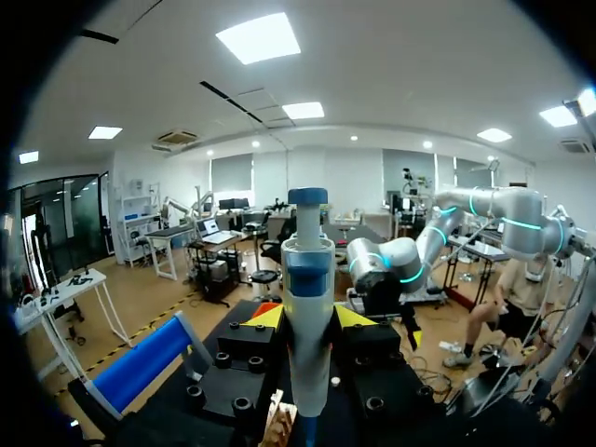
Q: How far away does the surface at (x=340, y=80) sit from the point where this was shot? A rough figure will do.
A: The surface at (x=340, y=80) appears at a camera distance of 6 feet.
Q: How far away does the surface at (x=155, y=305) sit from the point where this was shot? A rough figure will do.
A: The surface at (x=155, y=305) appears at a camera distance of 6 feet.
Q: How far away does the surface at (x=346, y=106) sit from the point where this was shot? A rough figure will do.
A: The surface at (x=346, y=106) appears at a camera distance of 8 feet.
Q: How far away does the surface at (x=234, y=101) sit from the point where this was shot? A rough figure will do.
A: The surface at (x=234, y=101) appears at a camera distance of 7 feet.
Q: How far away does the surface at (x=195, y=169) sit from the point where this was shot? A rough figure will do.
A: The surface at (x=195, y=169) appears at a camera distance of 17 feet.
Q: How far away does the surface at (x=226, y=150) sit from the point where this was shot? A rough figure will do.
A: The surface at (x=226, y=150) appears at a camera distance of 15 feet.
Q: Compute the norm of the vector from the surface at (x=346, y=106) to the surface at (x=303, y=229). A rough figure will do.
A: The real-world distance between the surface at (x=346, y=106) and the surface at (x=303, y=229) is approximately 11 feet.
